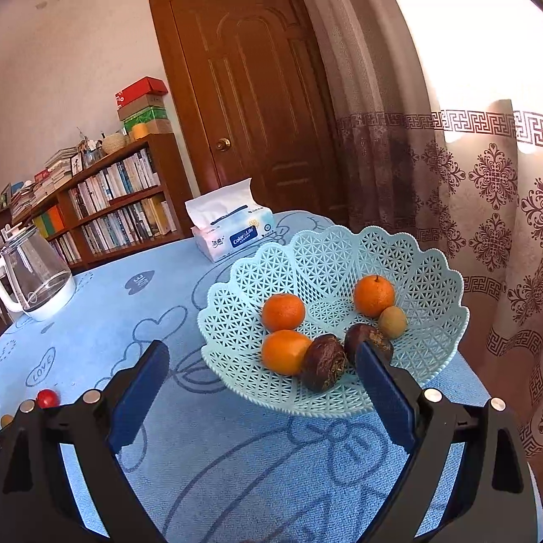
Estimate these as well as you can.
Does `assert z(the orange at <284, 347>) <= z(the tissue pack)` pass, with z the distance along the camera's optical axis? yes
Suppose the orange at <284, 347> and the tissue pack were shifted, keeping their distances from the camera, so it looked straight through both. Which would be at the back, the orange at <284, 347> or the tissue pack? the tissue pack
